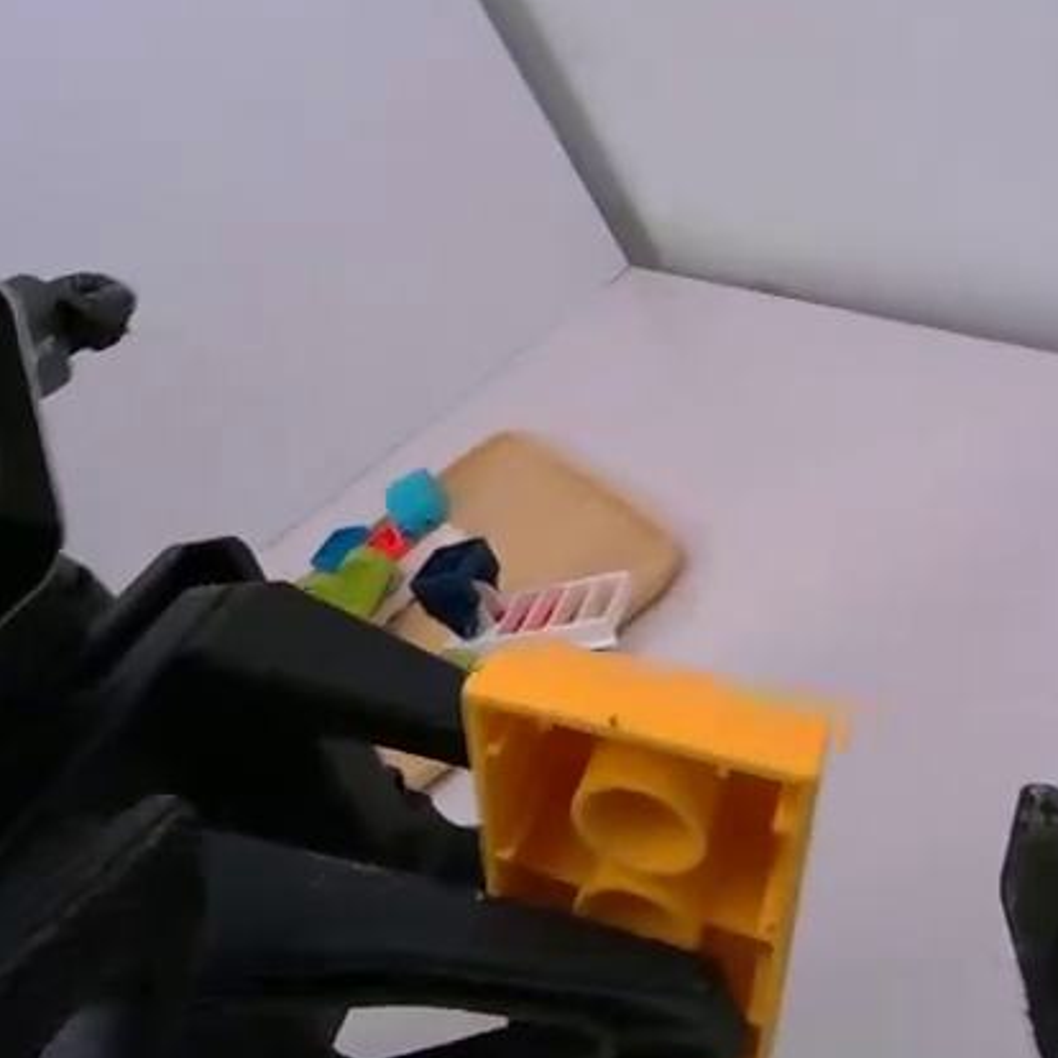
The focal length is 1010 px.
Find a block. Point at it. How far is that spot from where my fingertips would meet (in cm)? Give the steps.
Where the fingertips would meet: pixel (600, 847), depth ≈ 9.5 cm
Block: pixel (645, 788), depth ≈ 9.1 cm
Ahead = object depth − fingertip depth = 9.1 − 9.5 = -0.4 cm
Right of the fingertips ≈ 0.4 cm
Down from the fingertips ≈ -0.7 cm
Straight-line distance = √(ahead² + right² + down²) = √((-0.4)² + 0.4² + (-0.7)²) = 0.9 cm
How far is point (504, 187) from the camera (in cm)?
81.2
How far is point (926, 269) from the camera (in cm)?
57.4
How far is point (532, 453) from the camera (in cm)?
67.7
